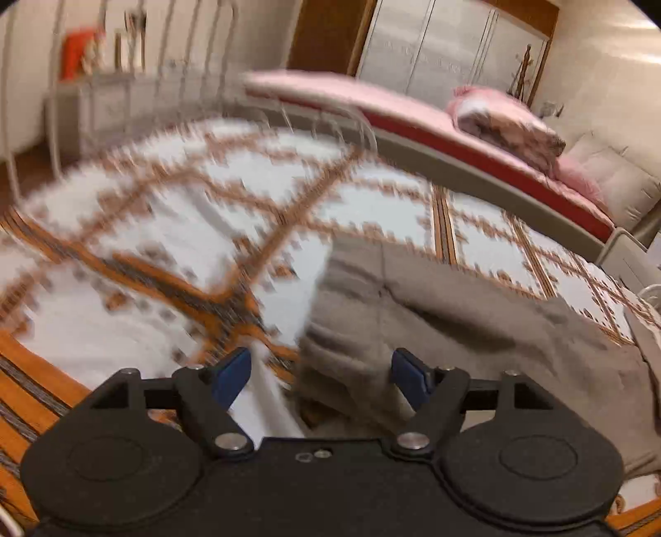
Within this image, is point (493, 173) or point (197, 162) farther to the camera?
point (493, 173)

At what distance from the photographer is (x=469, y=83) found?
2.845m

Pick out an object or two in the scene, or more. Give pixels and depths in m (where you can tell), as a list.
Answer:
- pink cover [372, 99]
- bundled blanket [508, 124]: 1.051 m
- grey pants [455, 331]
- patterned bedspread [231, 215]: 0.334 m

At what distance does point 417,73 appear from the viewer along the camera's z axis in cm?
297.0

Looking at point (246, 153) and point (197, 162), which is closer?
point (197, 162)

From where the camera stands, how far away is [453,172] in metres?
1.063

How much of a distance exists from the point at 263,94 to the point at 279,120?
182 millimetres

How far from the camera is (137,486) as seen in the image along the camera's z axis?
40 millimetres

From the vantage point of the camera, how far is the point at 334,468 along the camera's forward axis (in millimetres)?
53

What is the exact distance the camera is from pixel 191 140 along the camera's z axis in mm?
494

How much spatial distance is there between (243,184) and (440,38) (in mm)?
3841

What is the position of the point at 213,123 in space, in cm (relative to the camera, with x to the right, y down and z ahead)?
(-25.0, -36.0, 60.7)

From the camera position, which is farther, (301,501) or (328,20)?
(328,20)

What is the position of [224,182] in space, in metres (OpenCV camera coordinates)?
(-0.134, -0.135, 0.392)

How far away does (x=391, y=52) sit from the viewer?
2.897 m

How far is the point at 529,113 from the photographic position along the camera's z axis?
1108mm

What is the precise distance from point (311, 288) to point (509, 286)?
0.277m

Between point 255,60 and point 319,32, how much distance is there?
3.446 ft
